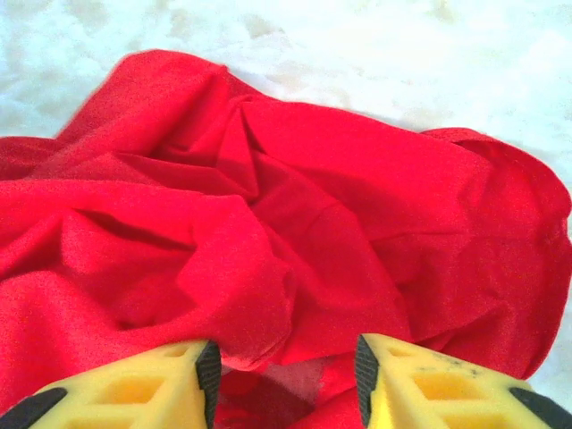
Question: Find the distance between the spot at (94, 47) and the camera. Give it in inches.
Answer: 14.3 inches or so.

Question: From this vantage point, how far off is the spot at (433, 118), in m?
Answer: Estimated at 0.262 metres.

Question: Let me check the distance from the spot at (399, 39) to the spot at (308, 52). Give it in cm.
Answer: Best guess: 7.7 centimetres.

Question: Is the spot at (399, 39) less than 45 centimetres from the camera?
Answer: Yep.

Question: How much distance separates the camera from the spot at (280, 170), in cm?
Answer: Looks like 22.2 centimetres.

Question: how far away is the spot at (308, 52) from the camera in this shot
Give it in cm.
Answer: About 30.6 centimetres from the camera.

